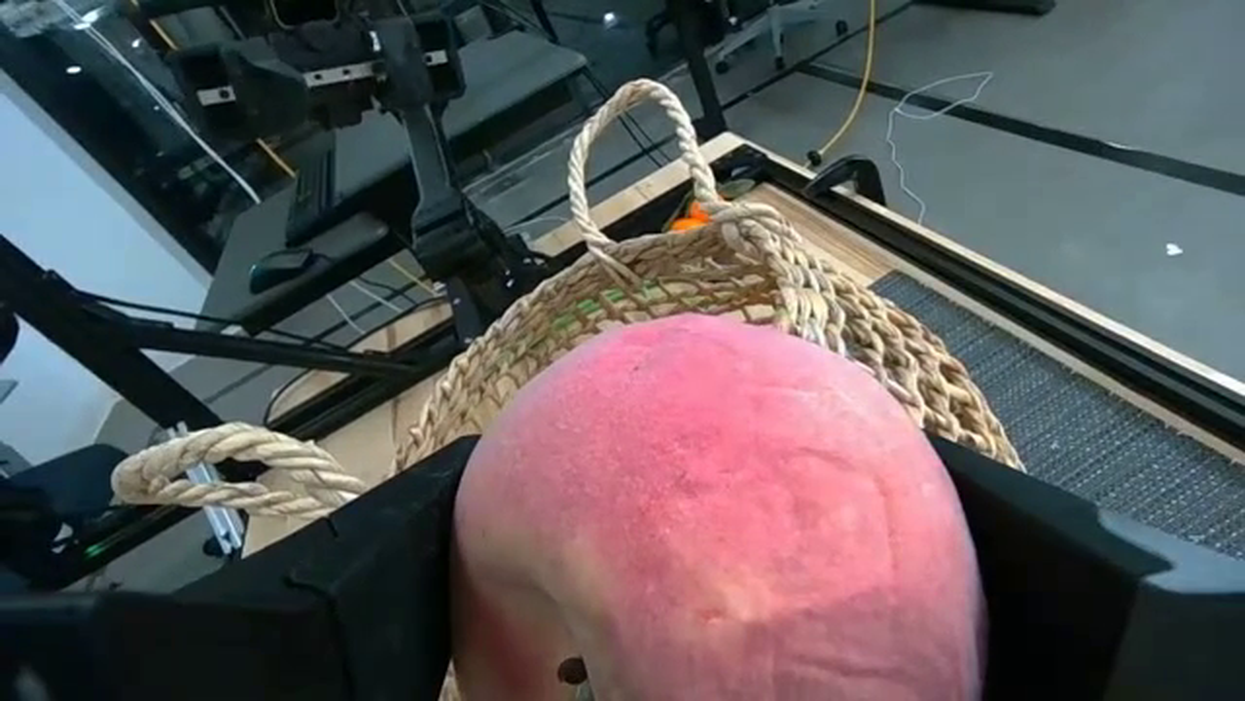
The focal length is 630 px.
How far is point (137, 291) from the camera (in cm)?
303.3
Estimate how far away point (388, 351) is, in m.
0.851
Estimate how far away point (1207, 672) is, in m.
0.051
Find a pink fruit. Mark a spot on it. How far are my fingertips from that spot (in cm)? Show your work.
Where the fingertips would meet: pixel (696, 457), depth ~ 10.9 cm
Pink fruit: pixel (714, 544), depth ~ 6.6 cm
Forward = object depth - fingertip depth = 6.6 - 10.9 = -4.3 cm
Right of the fingertips ~ -0.2 cm
Down from the fingertips ~ 0.2 cm
Total distance = sqrt(forward**2 + right**2 + down**2) = sqrt((-4.3)**2 + (-0.2)**2 + 0.2**2) = 4.3 cm
